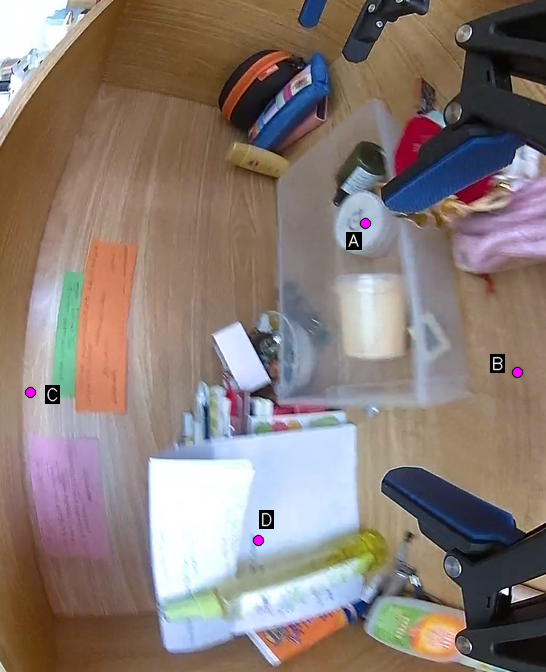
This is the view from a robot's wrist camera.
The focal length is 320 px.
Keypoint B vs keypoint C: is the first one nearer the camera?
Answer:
yep
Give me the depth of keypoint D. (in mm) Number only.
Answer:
251
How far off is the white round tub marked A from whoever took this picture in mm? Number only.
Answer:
284
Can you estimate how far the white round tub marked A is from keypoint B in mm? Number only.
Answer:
190
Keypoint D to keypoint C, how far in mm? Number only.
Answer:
284
